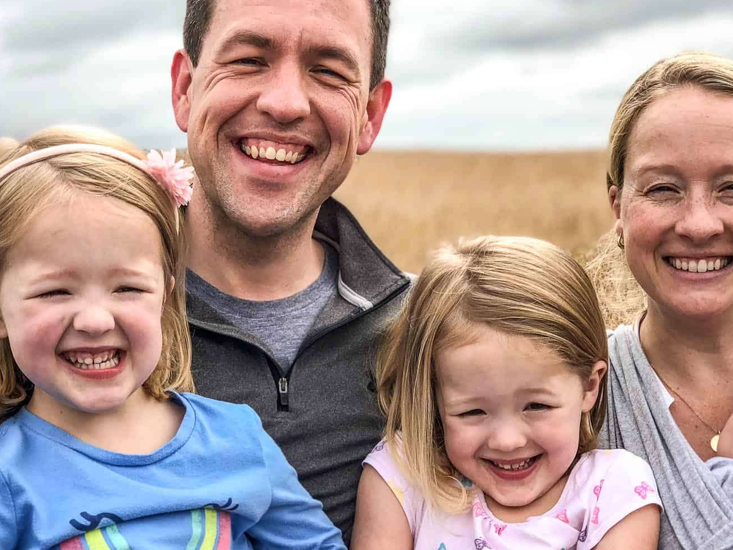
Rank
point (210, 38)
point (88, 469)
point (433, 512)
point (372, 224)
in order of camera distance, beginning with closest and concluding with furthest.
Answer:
point (88, 469) → point (433, 512) → point (210, 38) → point (372, 224)

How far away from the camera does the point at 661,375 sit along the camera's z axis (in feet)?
9.54

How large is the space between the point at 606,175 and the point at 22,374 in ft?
6.12

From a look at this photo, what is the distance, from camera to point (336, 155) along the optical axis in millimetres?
3049

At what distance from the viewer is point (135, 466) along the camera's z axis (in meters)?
2.21

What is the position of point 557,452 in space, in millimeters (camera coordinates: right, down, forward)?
(482, 447, 2464)

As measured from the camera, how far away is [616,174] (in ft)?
9.79

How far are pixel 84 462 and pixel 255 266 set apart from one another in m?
1.01

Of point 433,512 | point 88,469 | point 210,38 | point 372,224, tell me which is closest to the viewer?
point 88,469

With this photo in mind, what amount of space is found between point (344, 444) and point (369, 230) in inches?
398

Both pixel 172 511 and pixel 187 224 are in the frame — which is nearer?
pixel 172 511

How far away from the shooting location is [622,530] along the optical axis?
241cm

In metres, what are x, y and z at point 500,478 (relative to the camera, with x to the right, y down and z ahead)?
(0.34, 0.52, 2.51)

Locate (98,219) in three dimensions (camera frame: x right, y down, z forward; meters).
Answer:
(-0.58, -0.12, 2.15)

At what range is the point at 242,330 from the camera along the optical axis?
2772mm

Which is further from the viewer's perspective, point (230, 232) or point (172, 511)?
point (230, 232)

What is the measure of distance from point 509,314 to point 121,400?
96 cm

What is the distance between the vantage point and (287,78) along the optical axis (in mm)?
2970

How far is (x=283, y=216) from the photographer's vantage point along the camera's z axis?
2928mm

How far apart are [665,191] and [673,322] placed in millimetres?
402

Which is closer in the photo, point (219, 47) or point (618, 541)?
point (618, 541)

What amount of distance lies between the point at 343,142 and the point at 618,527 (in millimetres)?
1402

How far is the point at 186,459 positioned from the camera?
2.28 metres
